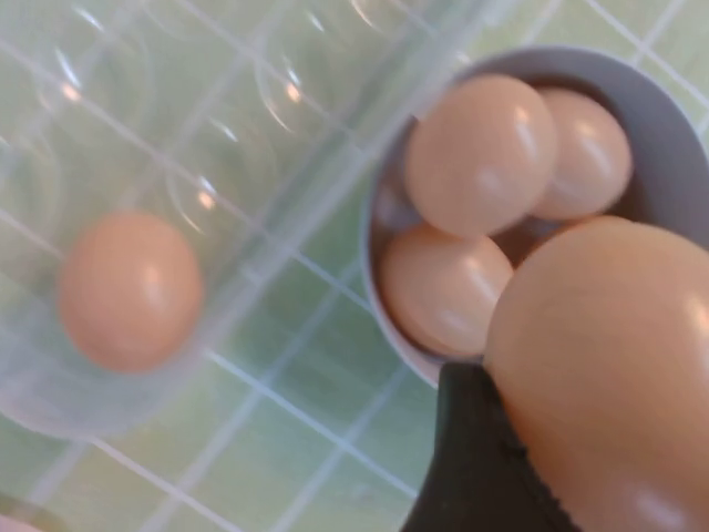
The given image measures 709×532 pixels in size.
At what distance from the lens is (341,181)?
0.253 metres

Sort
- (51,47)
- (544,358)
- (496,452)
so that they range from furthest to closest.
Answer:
(51,47)
(544,358)
(496,452)

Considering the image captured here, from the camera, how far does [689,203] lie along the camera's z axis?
0.237m

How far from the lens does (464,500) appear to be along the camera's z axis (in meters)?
0.071

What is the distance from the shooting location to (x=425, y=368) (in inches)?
8.82

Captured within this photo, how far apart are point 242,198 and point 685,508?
7.43 inches

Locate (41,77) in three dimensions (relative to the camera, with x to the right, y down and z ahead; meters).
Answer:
(-0.110, -0.069, 0.238)

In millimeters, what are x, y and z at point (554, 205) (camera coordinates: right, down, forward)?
(66, -22, 226)

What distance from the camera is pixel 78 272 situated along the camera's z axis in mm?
207

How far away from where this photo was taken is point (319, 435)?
0.848 feet

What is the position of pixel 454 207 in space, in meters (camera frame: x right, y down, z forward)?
(0.029, -0.019, 0.202)

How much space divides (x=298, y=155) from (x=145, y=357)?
9.1 centimetres

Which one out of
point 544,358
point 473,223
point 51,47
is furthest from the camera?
point 51,47

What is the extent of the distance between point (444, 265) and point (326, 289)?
0.058 metres

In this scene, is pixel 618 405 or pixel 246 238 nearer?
pixel 618 405

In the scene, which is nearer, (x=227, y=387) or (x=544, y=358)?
(x=544, y=358)

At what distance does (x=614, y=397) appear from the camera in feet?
0.317

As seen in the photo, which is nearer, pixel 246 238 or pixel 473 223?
pixel 473 223

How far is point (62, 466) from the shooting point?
0.246 m

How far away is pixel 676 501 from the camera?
0.093m

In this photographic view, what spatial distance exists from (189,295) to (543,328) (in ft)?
0.479

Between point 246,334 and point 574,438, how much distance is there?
17.0 centimetres

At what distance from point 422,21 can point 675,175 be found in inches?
4.20
